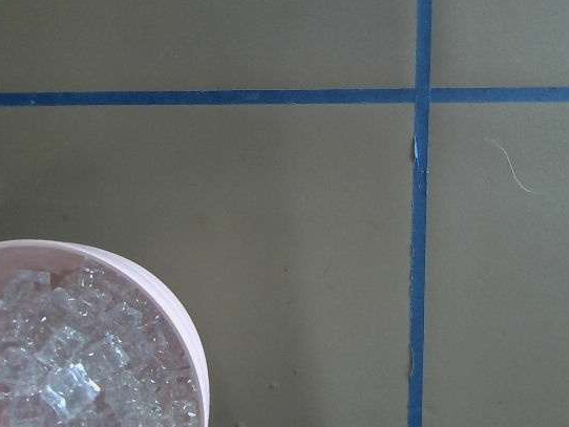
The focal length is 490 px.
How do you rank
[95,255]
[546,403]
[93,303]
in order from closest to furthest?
1. [95,255]
2. [93,303]
3. [546,403]

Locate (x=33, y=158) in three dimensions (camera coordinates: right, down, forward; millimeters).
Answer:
(-193, -42, 373)

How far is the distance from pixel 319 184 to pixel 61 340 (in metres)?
0.207

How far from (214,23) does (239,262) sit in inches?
6.98

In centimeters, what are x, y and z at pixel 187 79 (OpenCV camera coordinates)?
(-7.2, -9.9, 35.7)

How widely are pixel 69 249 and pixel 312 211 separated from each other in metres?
0.164

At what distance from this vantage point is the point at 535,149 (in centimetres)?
33.9

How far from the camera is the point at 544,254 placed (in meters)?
0.345

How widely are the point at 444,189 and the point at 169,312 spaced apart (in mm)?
206

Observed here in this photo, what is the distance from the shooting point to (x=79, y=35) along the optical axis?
1.185 ft

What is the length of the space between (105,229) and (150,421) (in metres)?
0.142

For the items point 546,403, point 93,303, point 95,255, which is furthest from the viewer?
point 546,403

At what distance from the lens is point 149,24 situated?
0.356 metres

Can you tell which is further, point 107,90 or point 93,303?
point 107,90

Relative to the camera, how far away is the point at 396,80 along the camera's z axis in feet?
1.125

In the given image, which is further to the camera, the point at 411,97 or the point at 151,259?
the point at 151,259

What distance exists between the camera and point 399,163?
34.8 cm

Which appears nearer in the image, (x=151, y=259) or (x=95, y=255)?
(x=95, y=255)

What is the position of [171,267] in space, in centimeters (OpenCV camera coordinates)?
(-8.5, 4.0, 37.1)

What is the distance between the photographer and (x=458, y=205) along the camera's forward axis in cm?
34.7

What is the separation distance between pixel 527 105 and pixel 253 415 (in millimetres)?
304

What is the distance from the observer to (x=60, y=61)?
14.34 inches

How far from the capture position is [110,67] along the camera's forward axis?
36.1cm
